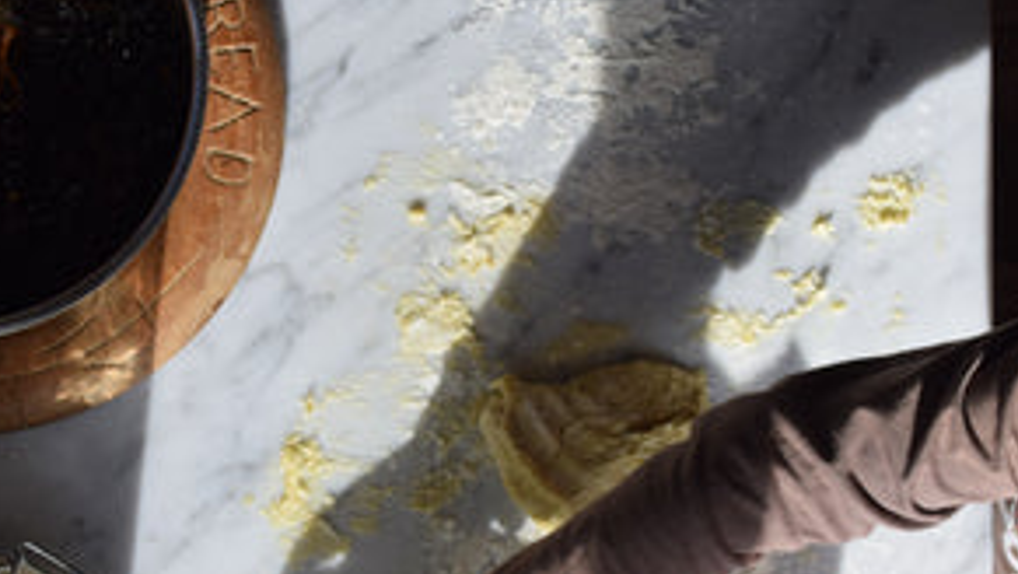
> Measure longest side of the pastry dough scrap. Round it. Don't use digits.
ten centimetres
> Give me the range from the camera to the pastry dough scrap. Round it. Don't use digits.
seventy-four centimetres
